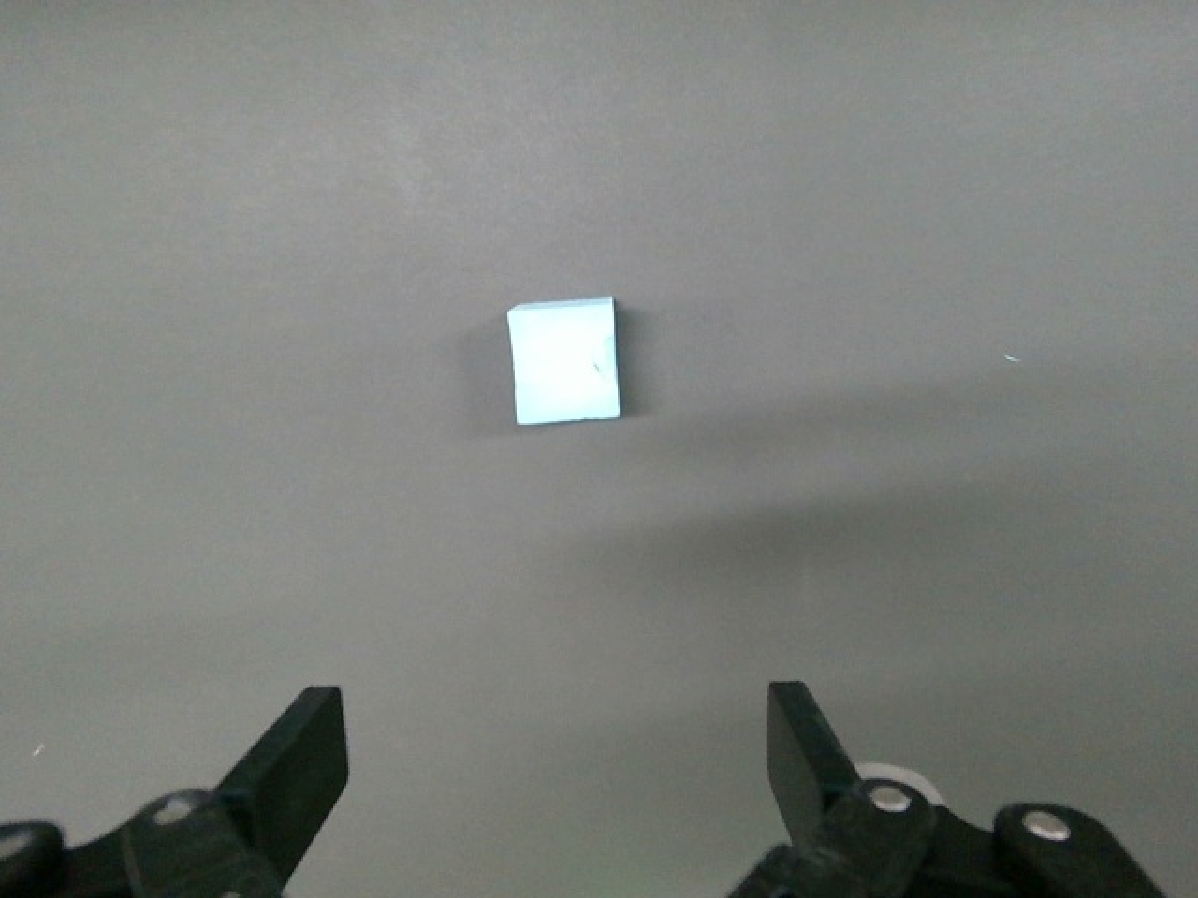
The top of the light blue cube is 5.4 cm above the table.
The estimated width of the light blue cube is 5.6 cm.
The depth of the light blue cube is 40.4 cm.
